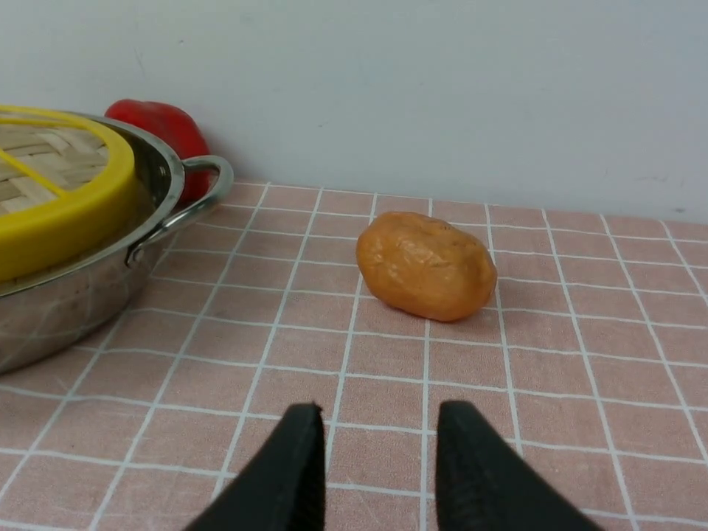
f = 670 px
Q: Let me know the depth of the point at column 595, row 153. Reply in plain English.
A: Maybe 0.519 m.
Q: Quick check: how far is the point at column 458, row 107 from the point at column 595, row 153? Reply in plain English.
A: It comes to 0.112 m.
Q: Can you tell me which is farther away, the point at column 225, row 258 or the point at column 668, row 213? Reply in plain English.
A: I'd go with the point at column 668, row 213.
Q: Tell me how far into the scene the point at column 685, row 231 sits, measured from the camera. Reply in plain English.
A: The point at column 685, row 231 sits about 0.508 m away.
